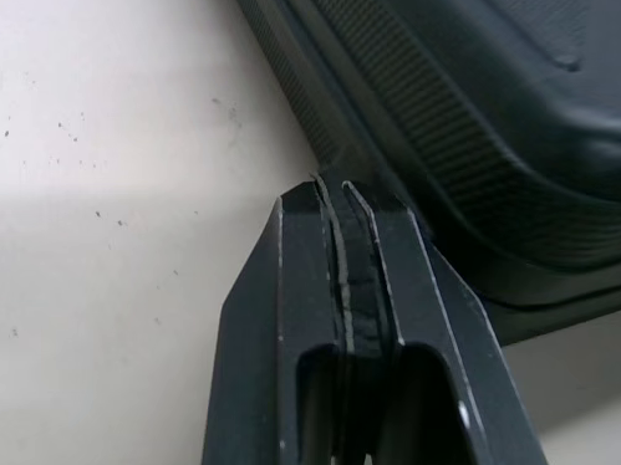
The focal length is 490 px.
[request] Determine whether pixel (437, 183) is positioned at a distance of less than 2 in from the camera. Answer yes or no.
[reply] no
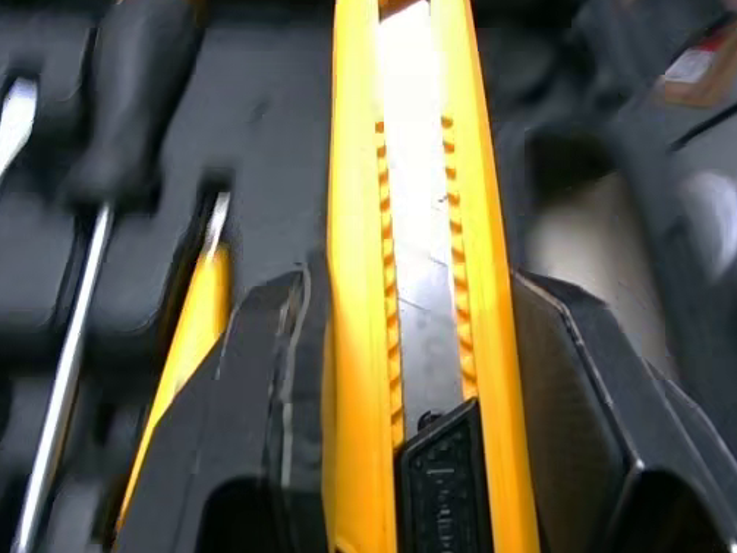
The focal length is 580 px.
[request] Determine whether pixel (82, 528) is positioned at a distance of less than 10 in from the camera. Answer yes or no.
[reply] yes
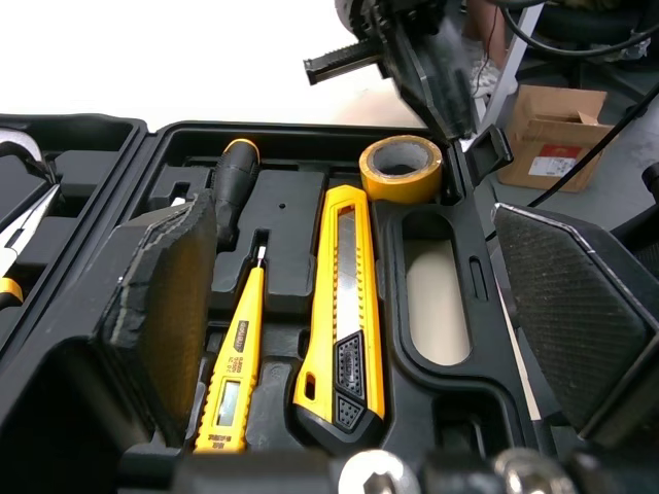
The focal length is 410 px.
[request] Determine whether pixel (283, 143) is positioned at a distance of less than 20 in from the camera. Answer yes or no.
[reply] yes
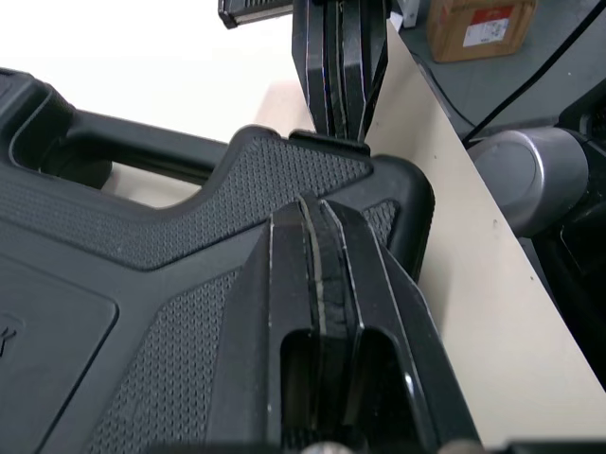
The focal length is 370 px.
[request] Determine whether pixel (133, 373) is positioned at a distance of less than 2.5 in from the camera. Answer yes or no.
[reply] no
